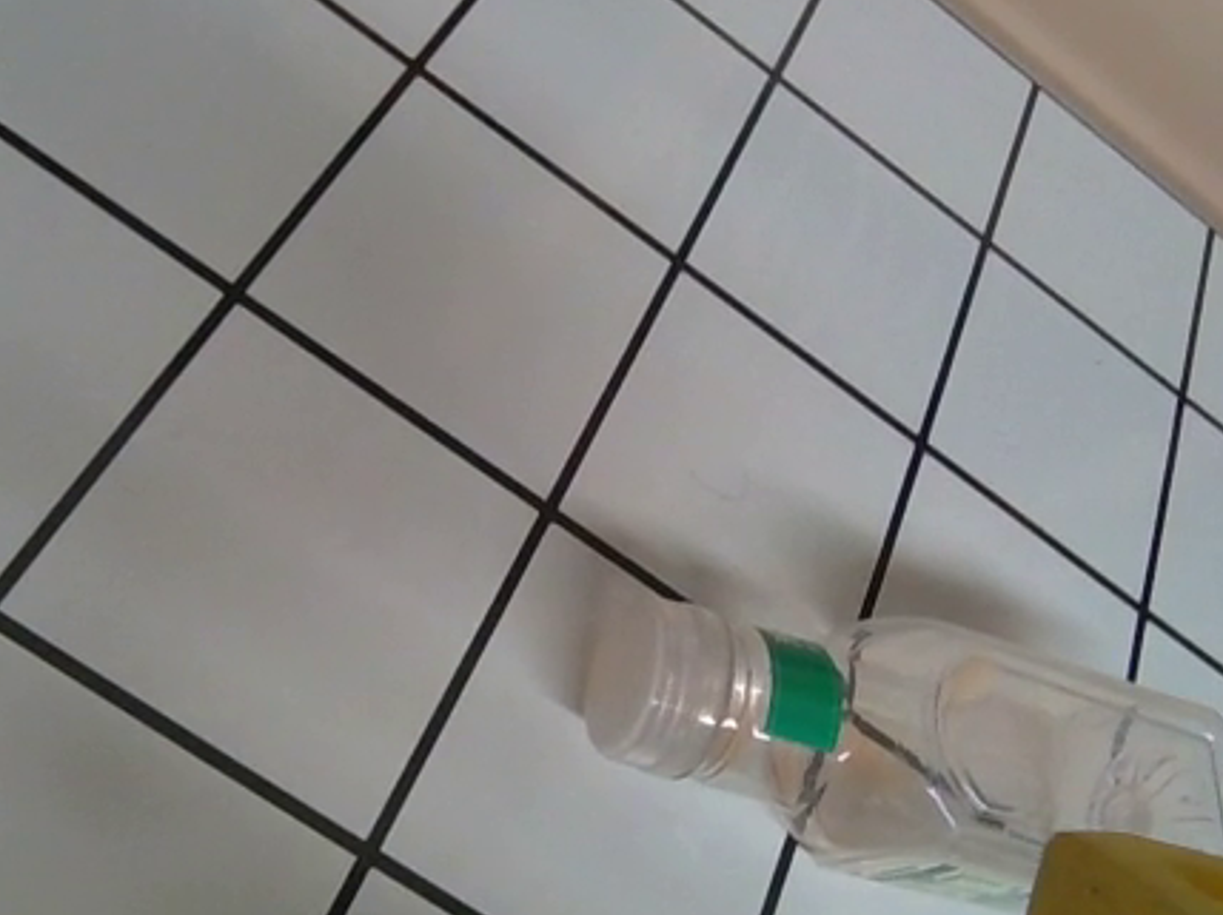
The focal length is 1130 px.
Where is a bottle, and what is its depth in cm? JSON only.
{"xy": [919, 751], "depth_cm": 26.0}
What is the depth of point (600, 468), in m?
0.313
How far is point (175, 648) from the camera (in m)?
0.252
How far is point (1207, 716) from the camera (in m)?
0.305
